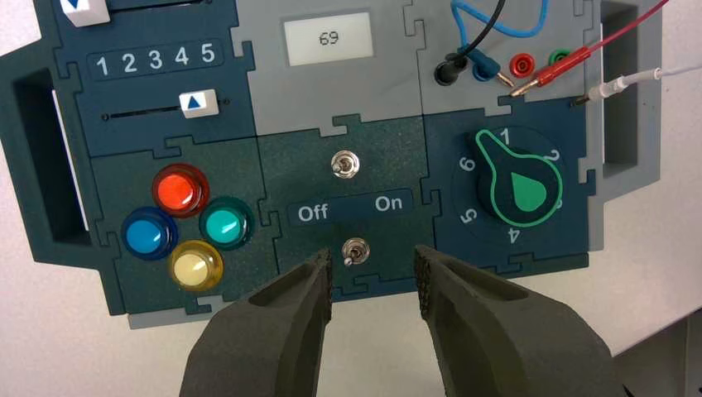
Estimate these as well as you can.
- Can you tell whether the green knob is broader than 0.03 m? Yes or no?
- yes
- Work out how far the display is from the camera's viewpoint.
- 0.206 m
